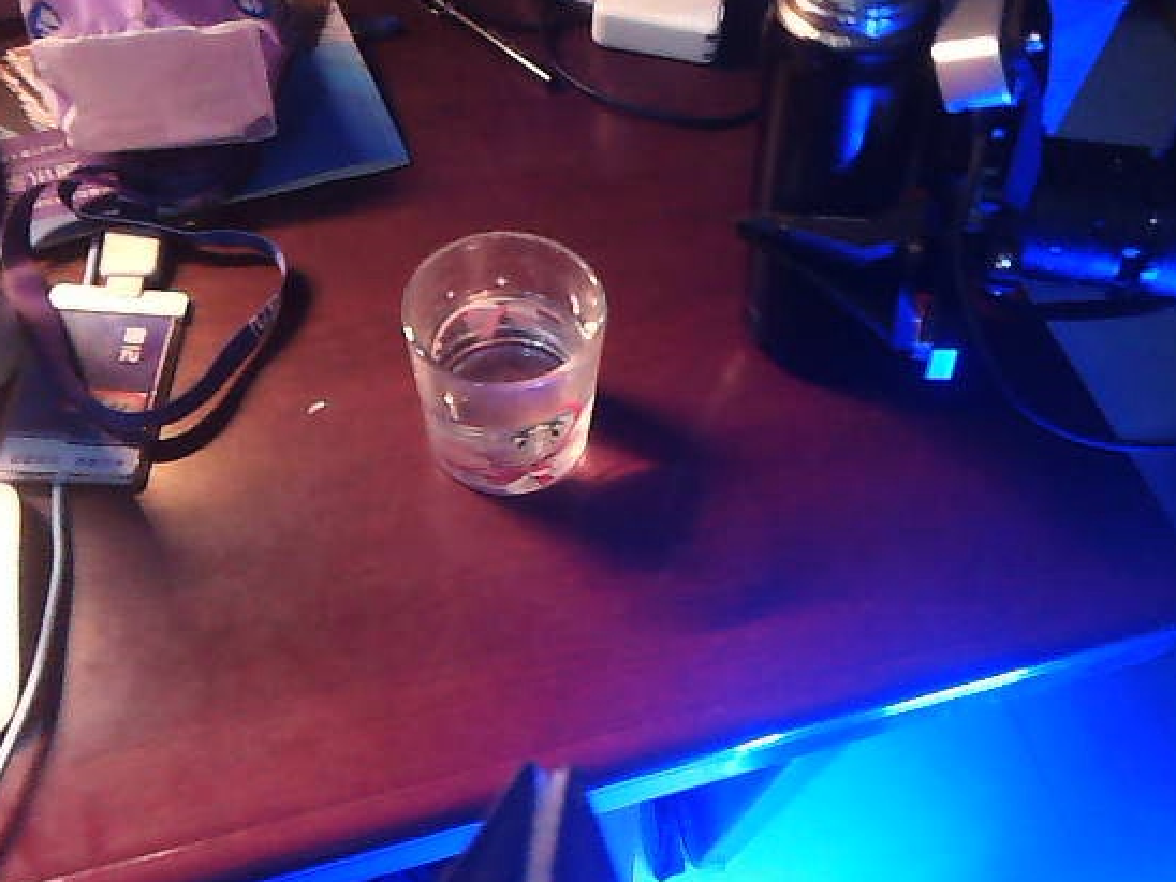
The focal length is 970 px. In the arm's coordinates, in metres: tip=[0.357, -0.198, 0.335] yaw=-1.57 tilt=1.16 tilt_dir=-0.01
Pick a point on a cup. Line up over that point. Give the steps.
Cup: pixel (507, 361)
Going straight down, the gripper lands: below the picture
Offset right in the picture ≈ -0.045 m
Offset up in the picture ≈ 0.245 m
Picture right, in the arm's axes = (cos(yaw), sin(yaw)) = (cos(-1.57), sin(-1.57)) = (0.001, -1.000)
Picture up, in the arm's axes = (-sin(yaw), cos(yaw)) = (1.000, 0.001)
Move = offset right · picture right + offset up · picture up = -0.045 · (0.001, -1.000) + 0.245 · (1.000, 0.001) = (0.245, 0.045) m
Target = tip + move = (0.357, -0.198) + (0.245, 0.045) = (0.602, -0.153) m
Length of the move = √(0.245² + 0.045²) = 0.249 m
Lined up before the move (within 0.02 m)? 0.249 ≥ 0.02, so no
